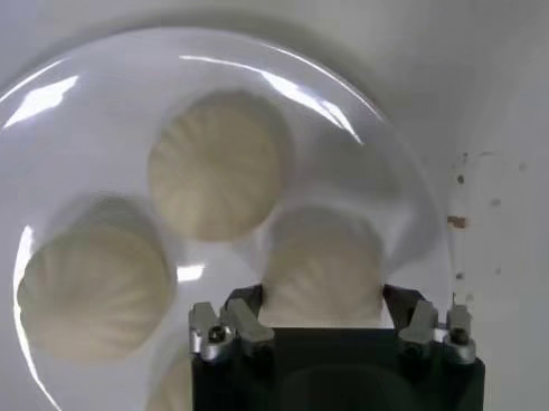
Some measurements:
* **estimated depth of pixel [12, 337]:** 24 centimeters
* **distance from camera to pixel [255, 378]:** 14 centimeters
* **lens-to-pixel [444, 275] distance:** 24 centimeters
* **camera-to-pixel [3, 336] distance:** 24 centimeters
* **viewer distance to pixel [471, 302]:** 25 centimeters
